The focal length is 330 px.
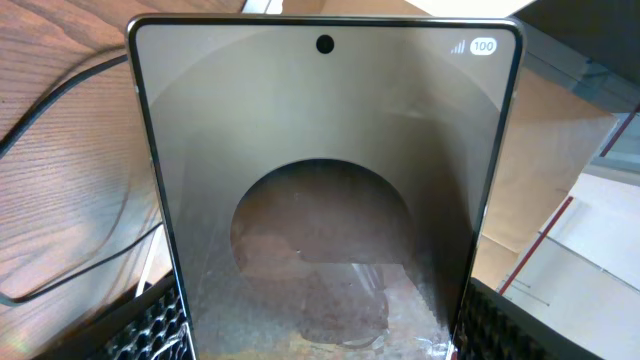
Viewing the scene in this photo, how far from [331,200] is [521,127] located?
2.939 ft

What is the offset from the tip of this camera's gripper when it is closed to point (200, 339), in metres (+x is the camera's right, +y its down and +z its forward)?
(-0.035, 0.013, 0.000)

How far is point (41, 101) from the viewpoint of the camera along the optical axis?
0.679 feet

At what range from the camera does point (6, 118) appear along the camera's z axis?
19.2cm

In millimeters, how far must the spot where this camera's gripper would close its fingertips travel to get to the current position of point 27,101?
224

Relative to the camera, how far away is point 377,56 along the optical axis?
2.70 inches

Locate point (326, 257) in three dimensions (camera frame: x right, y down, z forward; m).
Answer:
(0.001, 0.021, 0.087)

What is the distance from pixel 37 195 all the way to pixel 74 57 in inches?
4.42

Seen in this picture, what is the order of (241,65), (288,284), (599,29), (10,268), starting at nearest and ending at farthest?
1. (241,65)
2. (288,284)
3. (10,268)
4. (599,29)

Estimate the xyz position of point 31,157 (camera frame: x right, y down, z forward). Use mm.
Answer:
(-201, -16, 221)

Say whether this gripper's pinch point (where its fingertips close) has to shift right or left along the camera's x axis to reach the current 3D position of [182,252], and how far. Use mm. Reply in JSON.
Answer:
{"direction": "left", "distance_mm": 36}

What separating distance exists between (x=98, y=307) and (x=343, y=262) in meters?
0.528

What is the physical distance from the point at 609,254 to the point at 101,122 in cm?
308.7

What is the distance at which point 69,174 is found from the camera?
0.873 feet

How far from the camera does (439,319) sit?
91 millimetres

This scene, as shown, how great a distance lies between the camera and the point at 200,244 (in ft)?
0.275

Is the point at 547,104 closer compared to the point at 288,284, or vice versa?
the point at 288,284

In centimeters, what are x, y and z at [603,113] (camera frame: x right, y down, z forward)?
(68.4, -16.3, 78.4)

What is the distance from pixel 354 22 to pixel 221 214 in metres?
0.054

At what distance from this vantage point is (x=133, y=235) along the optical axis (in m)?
0.451

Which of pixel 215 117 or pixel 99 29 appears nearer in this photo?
pixel 215 117

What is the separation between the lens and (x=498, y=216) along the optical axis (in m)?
0.858

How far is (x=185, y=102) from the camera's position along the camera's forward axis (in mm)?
71

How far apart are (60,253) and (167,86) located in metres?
0.341

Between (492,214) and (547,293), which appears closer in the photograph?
(492,214)

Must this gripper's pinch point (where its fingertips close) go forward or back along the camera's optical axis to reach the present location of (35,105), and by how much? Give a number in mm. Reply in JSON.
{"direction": "forward", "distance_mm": 109}

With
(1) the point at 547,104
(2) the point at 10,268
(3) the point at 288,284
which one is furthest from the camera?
(1) the point at 547,104
